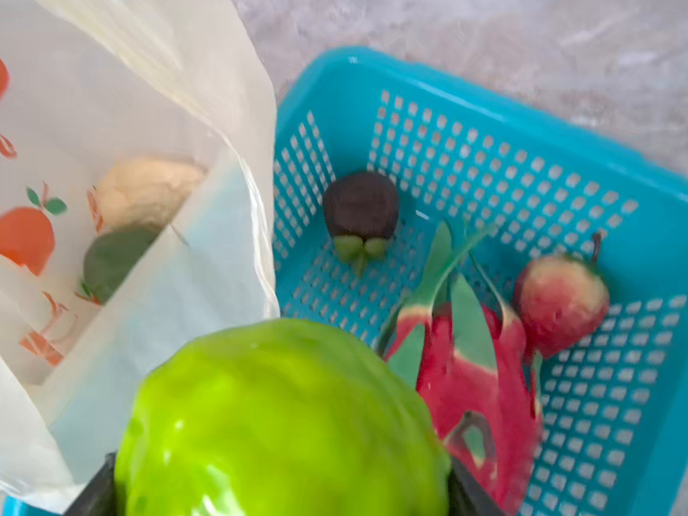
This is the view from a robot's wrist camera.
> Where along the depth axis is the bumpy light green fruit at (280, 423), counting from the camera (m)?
0.066 m
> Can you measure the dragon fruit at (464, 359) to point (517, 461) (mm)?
55 mm
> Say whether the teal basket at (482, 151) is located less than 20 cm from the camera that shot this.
no
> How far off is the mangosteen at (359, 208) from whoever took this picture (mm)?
301 mm
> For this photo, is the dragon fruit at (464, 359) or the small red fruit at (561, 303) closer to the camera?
the dragon fruit
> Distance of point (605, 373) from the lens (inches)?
10.0 in
